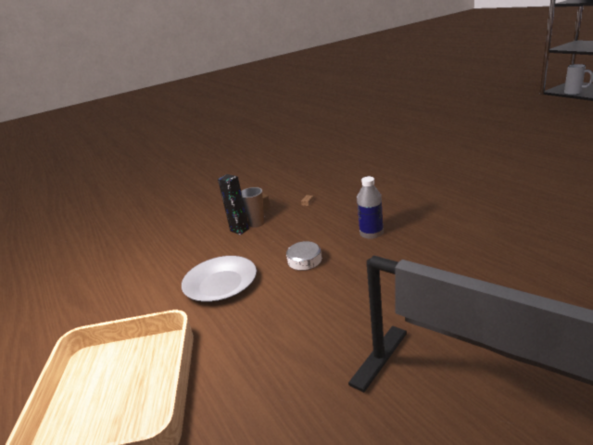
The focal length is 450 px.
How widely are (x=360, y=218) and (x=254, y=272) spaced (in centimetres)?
30.8

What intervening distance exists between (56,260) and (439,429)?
1.12 meters

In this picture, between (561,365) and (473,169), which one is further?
(473,169)

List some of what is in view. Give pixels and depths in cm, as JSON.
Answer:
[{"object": "plate", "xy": [219, 278], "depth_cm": 110.6}, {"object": "can", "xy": [304, 256], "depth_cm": 108.3}, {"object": "cup", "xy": [254, 206], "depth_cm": 127.7}, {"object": "box", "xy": [233, 204], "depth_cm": 124.3}]

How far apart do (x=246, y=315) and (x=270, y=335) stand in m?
0.09

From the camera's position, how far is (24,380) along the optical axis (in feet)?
2.93

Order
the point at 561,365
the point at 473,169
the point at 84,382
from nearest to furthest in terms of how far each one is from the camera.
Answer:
the point at 561,365, the point at 84,382, the point at 473,169

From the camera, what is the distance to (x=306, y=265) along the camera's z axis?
1081 millimetres

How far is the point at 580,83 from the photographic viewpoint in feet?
6.33

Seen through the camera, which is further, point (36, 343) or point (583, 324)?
point (36, 343)

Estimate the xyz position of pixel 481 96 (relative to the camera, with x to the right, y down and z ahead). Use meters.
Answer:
(0.876, -0.595, 2.145)

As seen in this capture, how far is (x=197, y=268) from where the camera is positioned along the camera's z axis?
3.709 feet

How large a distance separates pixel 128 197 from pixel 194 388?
1.02 metres

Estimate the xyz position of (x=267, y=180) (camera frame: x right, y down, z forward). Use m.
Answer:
(-0.104, -0.150, 1.615)

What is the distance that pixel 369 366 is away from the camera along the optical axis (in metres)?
0.79

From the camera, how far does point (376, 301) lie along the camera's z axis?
0.74 m

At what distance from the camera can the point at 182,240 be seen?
4.297 feet

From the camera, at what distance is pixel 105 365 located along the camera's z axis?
895 millimetres
